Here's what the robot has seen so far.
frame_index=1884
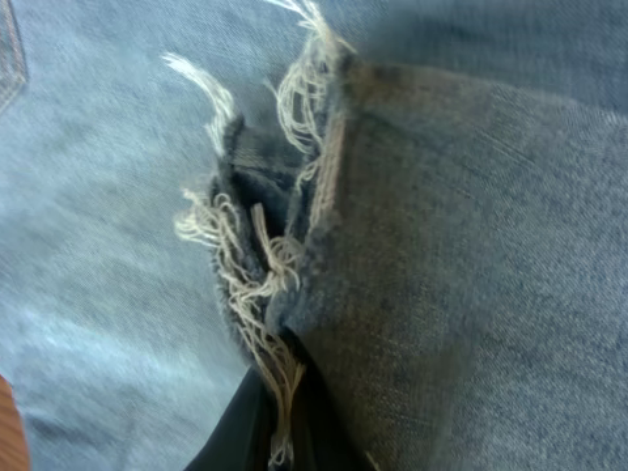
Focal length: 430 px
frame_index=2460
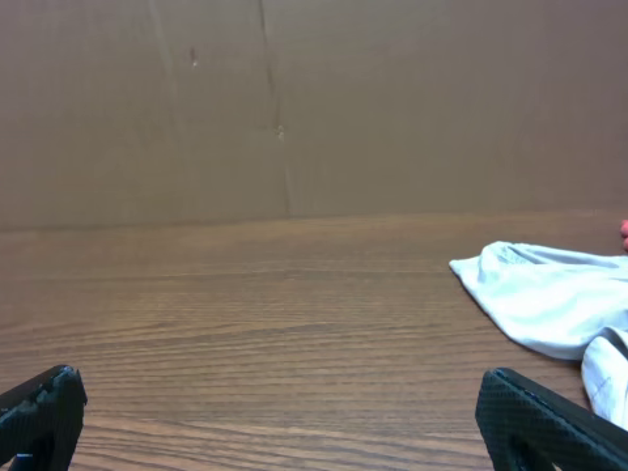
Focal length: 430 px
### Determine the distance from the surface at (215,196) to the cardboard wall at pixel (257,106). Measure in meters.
0.153m.

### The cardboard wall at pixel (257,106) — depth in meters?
0.572m.

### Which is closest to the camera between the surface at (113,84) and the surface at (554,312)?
The surface at (554,312).

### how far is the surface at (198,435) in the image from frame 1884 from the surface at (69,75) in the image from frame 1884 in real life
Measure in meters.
0.144m.

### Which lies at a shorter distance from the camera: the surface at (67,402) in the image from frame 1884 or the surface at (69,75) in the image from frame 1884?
The surface at (69,75) in the image from frame 1884.

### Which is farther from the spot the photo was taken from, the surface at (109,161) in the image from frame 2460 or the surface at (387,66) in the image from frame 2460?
The surface at (109,161) in the image from frame 2460.

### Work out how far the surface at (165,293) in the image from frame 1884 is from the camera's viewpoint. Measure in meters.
0.154m.

